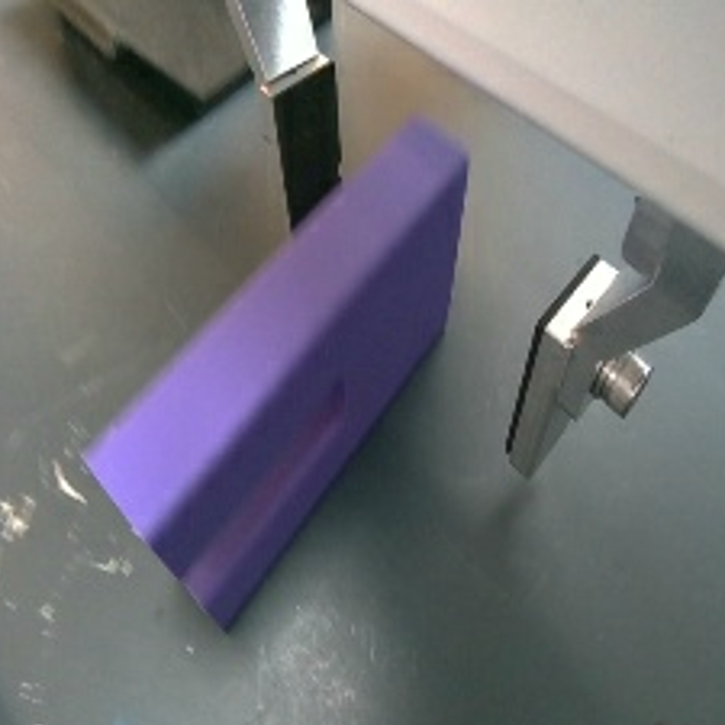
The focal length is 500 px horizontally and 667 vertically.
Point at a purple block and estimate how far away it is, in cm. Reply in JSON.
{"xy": [230, 452], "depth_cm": 9.6}
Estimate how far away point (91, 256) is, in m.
0.181
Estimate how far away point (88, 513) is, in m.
0.143
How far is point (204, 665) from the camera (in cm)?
12.8
